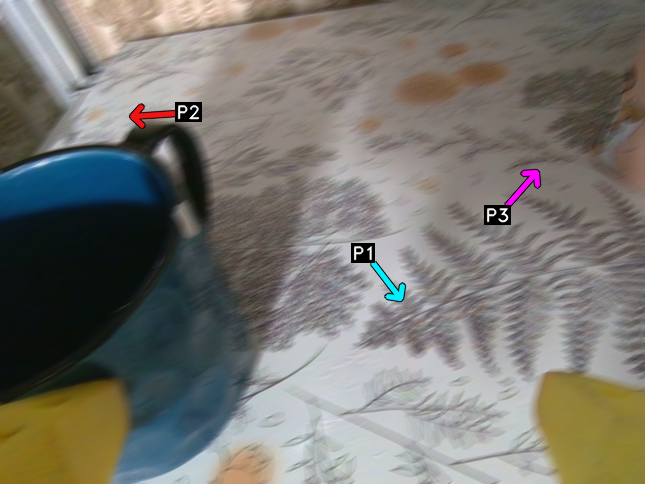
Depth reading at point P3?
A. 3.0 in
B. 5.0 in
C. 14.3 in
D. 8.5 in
D
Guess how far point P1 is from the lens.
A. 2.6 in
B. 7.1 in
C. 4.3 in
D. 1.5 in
B
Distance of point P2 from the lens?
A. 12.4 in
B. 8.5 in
A
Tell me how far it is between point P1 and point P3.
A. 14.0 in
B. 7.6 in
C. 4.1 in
C
